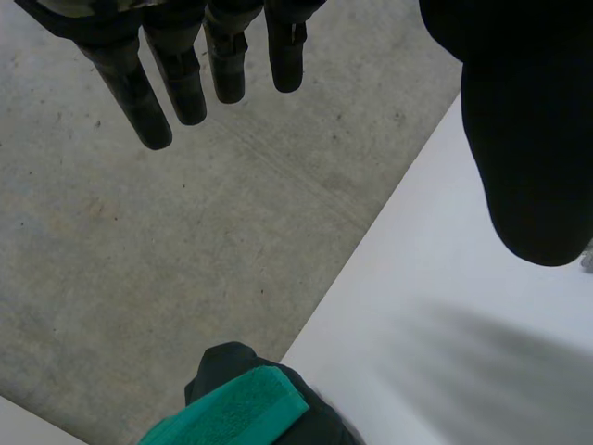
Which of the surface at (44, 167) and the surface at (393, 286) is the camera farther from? The surface at (44, 167)
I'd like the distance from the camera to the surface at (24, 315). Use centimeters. Approximately 58.0 centimeters
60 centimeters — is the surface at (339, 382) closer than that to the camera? Yes
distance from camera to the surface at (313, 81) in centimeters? Approximately 67.4 centimeters
